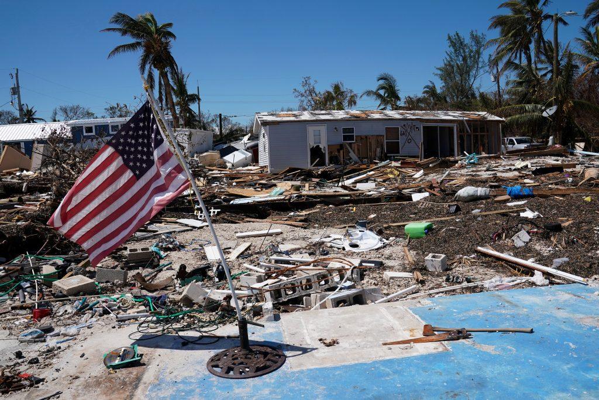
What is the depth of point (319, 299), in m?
6.957
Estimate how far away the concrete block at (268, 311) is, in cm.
637.5
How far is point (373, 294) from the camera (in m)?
7.027
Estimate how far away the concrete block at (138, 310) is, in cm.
691.4
